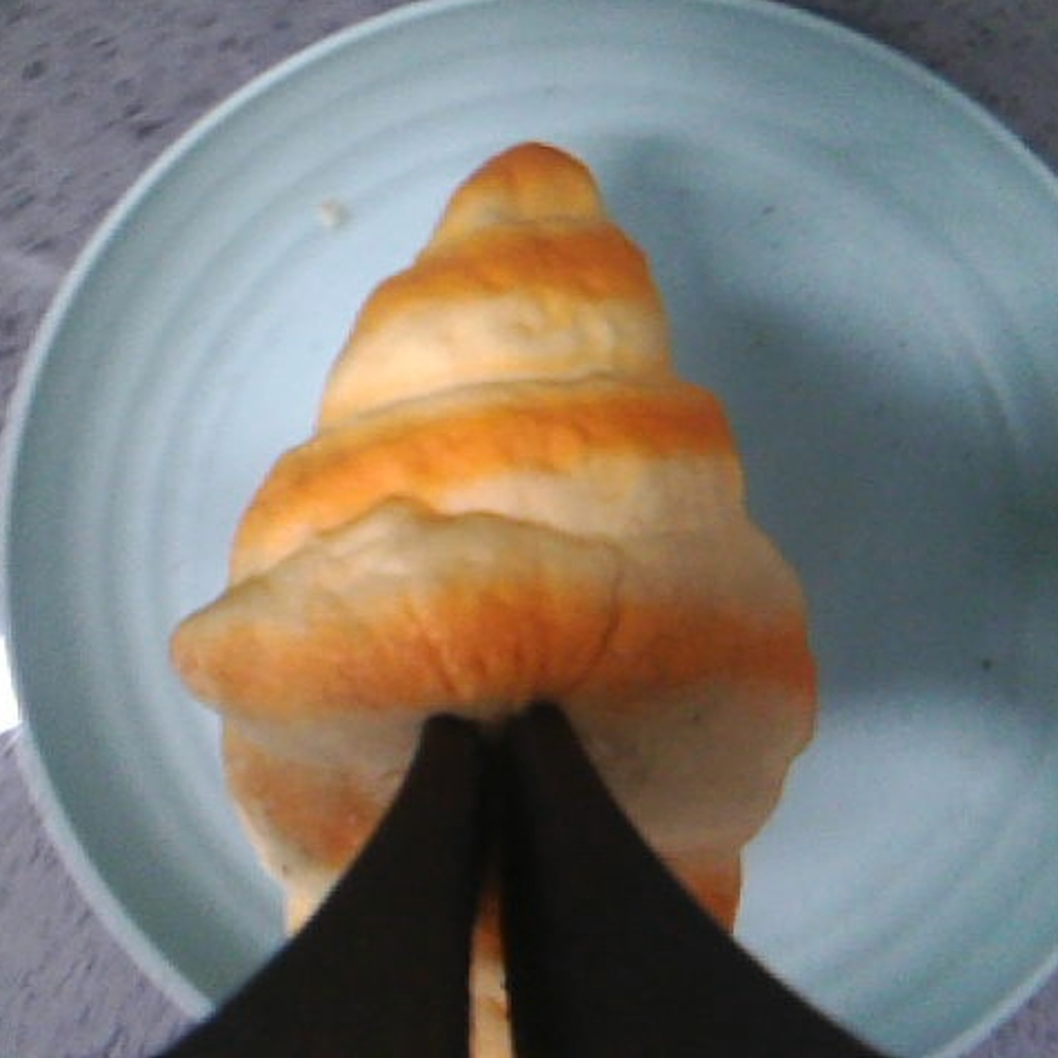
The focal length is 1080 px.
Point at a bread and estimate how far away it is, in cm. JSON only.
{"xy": [507, 523], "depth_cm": 11.3}
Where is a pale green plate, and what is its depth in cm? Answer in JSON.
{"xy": [927, 345], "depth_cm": 20.1}
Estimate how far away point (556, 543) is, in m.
0.112
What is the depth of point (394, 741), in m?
0.111
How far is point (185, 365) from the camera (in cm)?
19.9
